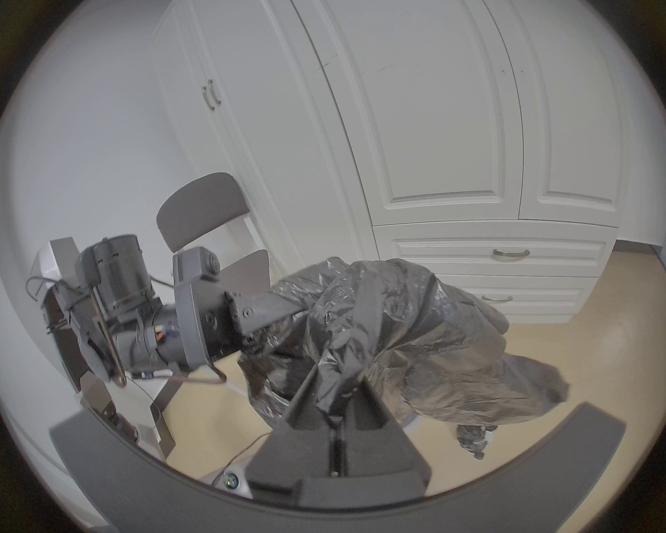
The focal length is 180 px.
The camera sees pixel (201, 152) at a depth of 59.0 cm.
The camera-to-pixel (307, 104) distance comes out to 35.4 cm.
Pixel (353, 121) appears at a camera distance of 34.9 cm.
